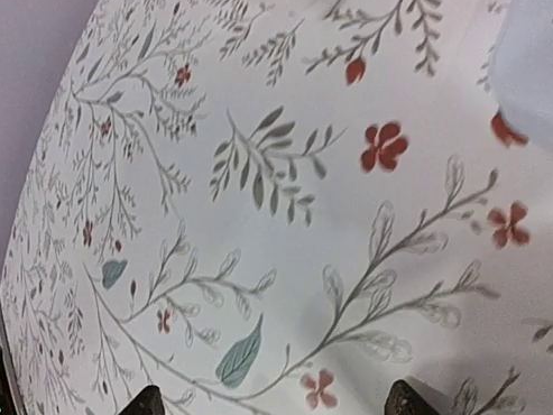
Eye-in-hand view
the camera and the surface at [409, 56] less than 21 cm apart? Yes.
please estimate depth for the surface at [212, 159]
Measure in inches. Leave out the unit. 6.5
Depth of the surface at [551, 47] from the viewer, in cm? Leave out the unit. 6.2
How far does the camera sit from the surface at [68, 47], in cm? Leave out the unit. 39.3
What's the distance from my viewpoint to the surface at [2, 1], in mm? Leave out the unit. 319
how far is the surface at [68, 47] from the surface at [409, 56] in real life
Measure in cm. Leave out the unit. 43.3
